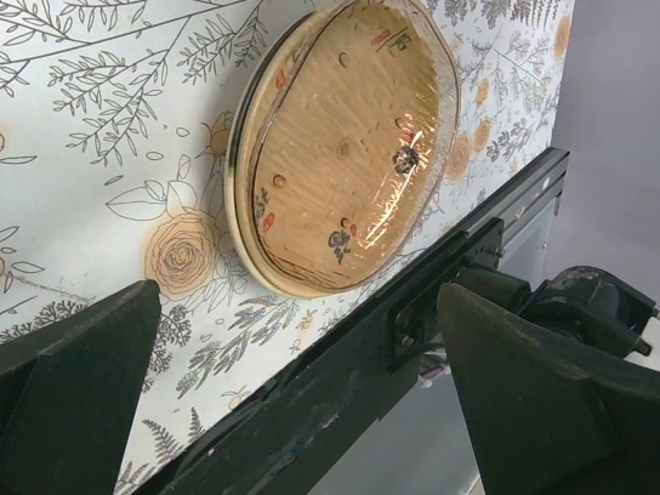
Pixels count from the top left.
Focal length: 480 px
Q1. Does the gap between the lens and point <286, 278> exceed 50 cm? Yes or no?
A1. No

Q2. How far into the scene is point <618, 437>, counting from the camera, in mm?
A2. Approximately 68 mm

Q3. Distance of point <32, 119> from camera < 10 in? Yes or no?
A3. Yes

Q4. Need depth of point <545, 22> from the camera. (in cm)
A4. Approximately 44.4 cm

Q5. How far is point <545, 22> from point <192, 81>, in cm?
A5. Approximately 39.0 cm

